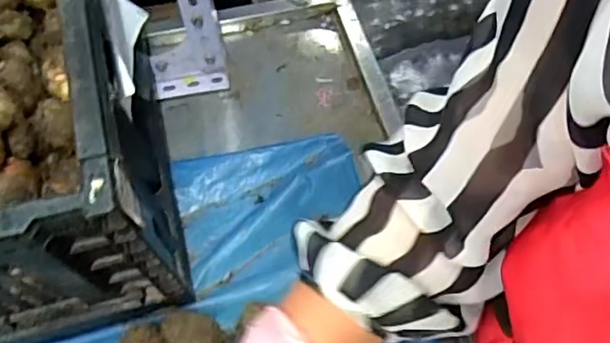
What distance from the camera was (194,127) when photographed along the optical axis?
0.614m

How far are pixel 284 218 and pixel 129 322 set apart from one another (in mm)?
153

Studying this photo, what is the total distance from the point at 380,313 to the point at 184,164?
0.300 m

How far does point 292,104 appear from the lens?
63.3 centimetres

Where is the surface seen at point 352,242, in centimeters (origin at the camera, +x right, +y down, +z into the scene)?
(2.9, 4.2, 35.2)

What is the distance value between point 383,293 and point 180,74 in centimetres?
39.3

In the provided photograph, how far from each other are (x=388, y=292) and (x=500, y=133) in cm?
12.0

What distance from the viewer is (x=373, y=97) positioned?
609mm

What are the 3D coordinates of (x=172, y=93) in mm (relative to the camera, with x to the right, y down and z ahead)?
(-135, -81, 642)

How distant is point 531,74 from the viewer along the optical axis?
23.5 centimetres

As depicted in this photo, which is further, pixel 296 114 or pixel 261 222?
pixel 296 114

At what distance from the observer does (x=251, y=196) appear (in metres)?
0.573

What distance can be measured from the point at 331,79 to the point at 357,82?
0.028 m

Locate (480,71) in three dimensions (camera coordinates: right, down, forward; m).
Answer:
(0.084, -0.048, 0.279)

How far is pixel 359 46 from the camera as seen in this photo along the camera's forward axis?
0.649 metres

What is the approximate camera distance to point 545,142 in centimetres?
24.0

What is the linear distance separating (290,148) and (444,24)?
93.7 cm

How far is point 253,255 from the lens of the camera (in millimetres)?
537

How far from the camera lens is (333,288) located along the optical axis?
0.343 metres
